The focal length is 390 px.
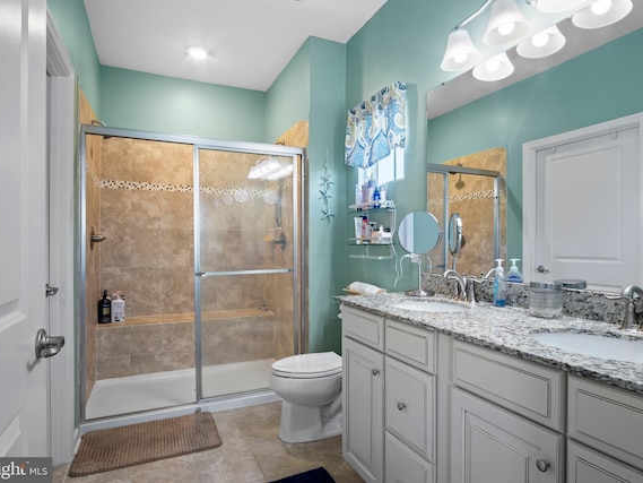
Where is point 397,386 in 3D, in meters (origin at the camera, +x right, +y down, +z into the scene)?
(0.31, 0.59, 1.59)

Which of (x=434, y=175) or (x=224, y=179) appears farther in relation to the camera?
(x=224, y=179)

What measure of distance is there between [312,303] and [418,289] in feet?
3.28

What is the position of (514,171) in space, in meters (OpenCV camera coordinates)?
(0.86, -0.31, 1.70)

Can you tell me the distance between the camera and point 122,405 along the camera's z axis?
9.33ft

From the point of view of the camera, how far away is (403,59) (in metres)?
2.39

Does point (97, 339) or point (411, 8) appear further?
point (97, 339)

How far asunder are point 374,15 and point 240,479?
294 centimetres

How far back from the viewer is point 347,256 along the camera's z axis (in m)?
3.08

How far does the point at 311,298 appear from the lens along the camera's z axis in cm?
302

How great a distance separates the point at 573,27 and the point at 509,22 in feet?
0.81

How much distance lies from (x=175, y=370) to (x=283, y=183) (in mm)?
1910

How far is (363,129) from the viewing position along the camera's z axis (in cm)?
266

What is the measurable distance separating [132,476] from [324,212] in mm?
2019

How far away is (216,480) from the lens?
1.97m

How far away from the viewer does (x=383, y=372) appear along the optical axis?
5.53 ft

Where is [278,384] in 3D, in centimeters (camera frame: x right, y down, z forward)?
(-24, 82, 226)

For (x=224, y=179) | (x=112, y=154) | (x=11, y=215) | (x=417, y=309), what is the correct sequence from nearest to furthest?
1. (x=11, y=215)
2. (x=417, y=309)
3. (x=224, y=179)
4. (x=112, y=154)

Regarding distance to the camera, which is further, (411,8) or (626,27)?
(411,8)

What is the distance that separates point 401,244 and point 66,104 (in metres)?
2.04

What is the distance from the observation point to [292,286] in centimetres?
311

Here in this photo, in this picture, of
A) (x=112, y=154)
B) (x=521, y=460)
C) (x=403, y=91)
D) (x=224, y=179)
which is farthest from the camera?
(x=112, y=154)

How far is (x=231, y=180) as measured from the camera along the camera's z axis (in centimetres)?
294
